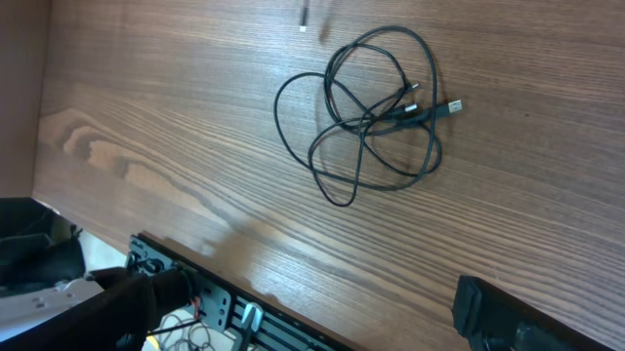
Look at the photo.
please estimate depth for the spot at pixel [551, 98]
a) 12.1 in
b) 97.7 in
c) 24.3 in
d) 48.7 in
a)
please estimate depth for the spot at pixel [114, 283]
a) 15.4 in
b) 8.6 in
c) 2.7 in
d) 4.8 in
a)
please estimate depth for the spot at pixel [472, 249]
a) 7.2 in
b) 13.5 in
b)
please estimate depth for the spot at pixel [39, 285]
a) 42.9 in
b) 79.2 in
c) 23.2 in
b)
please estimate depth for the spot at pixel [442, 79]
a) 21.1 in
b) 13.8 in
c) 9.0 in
b)
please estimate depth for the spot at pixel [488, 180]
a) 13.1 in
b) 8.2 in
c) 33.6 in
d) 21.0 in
a)
